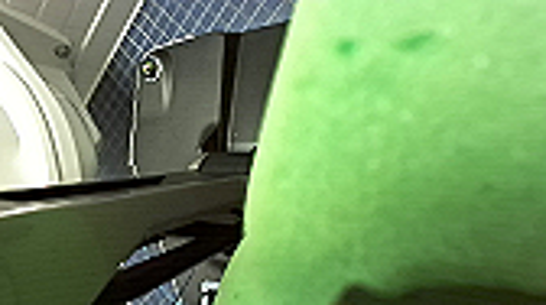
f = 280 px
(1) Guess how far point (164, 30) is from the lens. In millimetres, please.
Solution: About 930 millimetres.
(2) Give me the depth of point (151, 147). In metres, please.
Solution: About 0.587 metres.
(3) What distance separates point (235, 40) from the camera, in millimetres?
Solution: About 559 millimetres.
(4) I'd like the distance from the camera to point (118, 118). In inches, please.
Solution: About 40.6 inches.
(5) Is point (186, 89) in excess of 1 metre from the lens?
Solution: No.
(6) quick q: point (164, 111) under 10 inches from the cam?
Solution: No.
